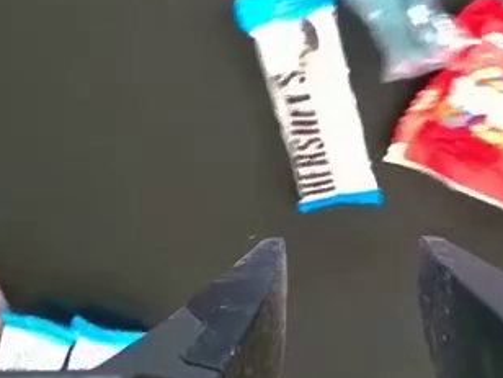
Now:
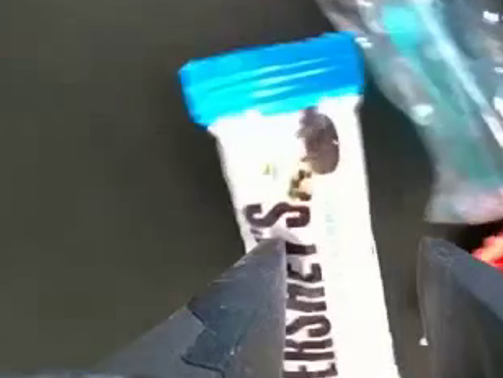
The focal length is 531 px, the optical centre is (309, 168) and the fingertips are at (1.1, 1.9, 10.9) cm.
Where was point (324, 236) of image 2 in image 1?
[315, 87]
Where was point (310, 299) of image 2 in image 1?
[309, 127]
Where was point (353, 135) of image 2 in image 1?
[334, 30]
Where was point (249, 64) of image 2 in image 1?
out of view
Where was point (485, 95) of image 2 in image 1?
[408, 5]
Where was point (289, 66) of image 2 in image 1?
out of view
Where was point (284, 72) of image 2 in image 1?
out of view
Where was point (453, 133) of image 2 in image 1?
[391, 26]
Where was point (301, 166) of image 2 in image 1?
[303, 48]
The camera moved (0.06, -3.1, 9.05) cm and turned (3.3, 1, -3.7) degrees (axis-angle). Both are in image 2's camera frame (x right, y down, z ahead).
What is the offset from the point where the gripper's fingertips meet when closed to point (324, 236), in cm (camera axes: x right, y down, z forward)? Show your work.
In image 1: (315, 87)
Lens distortion: small
Corrected for the turn = (315, 87) rotated by (-3.3, -1, 3.7) degrees = (310, 118)
Disparity in y = 118 − 236 = -118 px
Pixels from centre = 118 − 168 = -50 px
Depth = (focal length × move down − pixels from centre × move ahead) / disparity = (531 × (-3.1) − (-50) × 9.05) / (-118) = (-1646.1 − (-452.5)) / (-118) = -1193.6 / (-118) = 10.1 cm
Right of the camera = (x − centre x) × depth / focal length = (324 − 309) × 10.1 / 531 = 0.3 cm
Down from the camera = (y − centre y) × depth / focal length = (236 − 168) × 10.1 / 531 = 1.3 cm
From the fingertips = (right, down, depth) − fingertips = (0.3, 1.3, 10.1) − (1.1, 1.9, 10.9) = (-0.8, -0.6, -0.8) cm
Between the fingers? yes
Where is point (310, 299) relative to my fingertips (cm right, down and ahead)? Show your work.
In image 1: (309, 127)
Lens distortion: small
Corrected for the turn = (309, 127) rotated by (-3.3, -1, 3.7) degrees = (301, 157)
Disparity in y = 157 − 299 = -142 px
Pixels from centre = 157 − 168 = -11 px
Depth = (focal length × move down − pixels from centre × move ahead) / disparity = (531 × (-3.1) − (-11) × 9.05) / (-142) = (-1646.1 − (-99.55)) / (-142) = -1546.55 / (-142) = 10.9 cm
Right of the camera = (x − centre x) × depth / focal length = (310 − 309) × 10.9 / 531 = 0.0 cm
Down from the camera = (y − centre y) × depth / focal length = (299 − 168) × 10.9 / 531 = 2.7 cm
From the fingertips = (right, down, depth) − fingertips = (0.0, 2.7, 10.9) − (1.1, 1.9, 10.9) = (-1.1, 0.8, 0.0) cm
Between the fingers? yes
